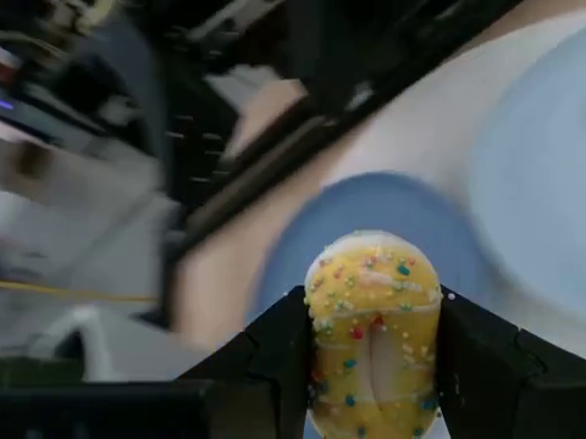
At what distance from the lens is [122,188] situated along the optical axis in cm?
326.5

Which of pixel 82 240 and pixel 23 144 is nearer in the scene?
pixel 82 240

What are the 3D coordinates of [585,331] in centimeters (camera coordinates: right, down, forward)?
(14.8, 5.7, 18.7)

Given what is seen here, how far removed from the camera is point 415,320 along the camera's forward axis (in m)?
0.08

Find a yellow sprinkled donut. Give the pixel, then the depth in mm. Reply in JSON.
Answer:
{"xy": [374, 328], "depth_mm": 80}

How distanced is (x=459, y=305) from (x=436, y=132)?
0.778 ft

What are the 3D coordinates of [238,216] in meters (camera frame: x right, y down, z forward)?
(-0.060, -0.003, 0.454)

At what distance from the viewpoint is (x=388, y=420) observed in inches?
3.13

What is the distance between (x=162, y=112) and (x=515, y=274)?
188 millimetres

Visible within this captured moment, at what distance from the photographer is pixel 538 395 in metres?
0.05

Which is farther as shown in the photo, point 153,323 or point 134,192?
point 134,192

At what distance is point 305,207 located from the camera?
326mm

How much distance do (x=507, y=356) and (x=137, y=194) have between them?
317.0cm

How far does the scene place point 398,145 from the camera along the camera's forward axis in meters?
0.32

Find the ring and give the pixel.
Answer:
(336, 320)

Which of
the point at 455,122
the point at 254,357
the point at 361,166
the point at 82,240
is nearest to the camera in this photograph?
the point at 254,357

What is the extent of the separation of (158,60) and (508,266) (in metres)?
0.20

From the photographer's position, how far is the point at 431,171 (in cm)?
28.2

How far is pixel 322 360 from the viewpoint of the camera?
82 mm
